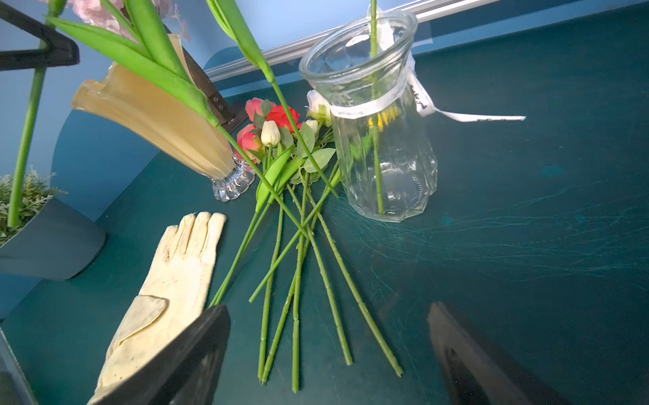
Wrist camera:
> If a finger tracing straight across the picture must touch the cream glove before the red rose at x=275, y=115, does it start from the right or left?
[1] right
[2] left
[2] left
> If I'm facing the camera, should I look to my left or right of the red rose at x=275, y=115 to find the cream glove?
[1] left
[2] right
[2] right
